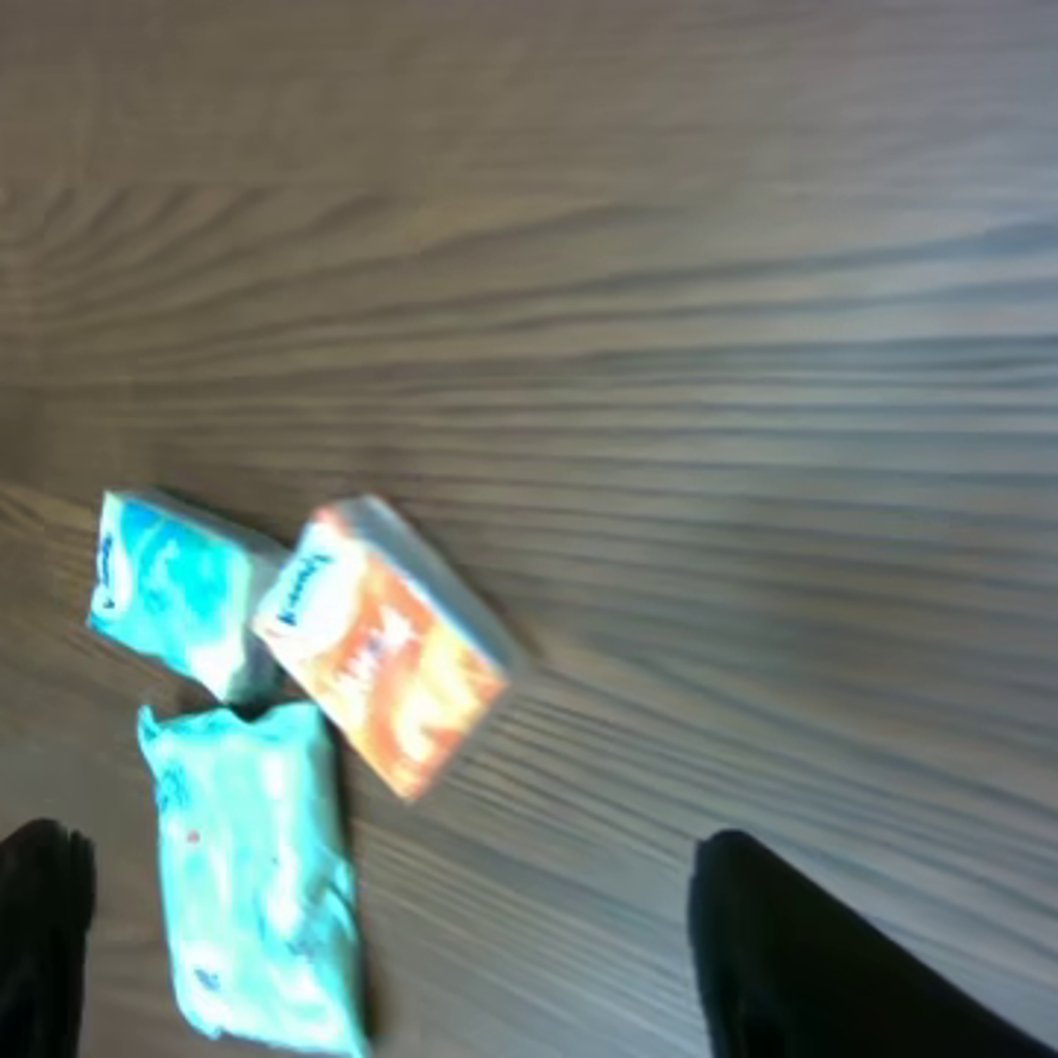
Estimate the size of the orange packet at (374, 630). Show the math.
Actual span ≈ 7.4 cm
Opposite edges: (294, 550), (471, 727)
Span in pixels = √((471 - 294)² + (727 - 550)²) = 250 px
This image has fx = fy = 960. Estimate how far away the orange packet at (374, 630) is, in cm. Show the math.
Distance = focal length × actual span / span in pixels = 960 × 7.4 / 250 = 28.4 cm
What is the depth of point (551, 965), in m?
0.28
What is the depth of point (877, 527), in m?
0.23
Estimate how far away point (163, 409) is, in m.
0.35
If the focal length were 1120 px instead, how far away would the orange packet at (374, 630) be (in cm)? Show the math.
Distance = focal length × actual span / span in pixels = 1120 × 7.4 / 250 = 33.2 cm
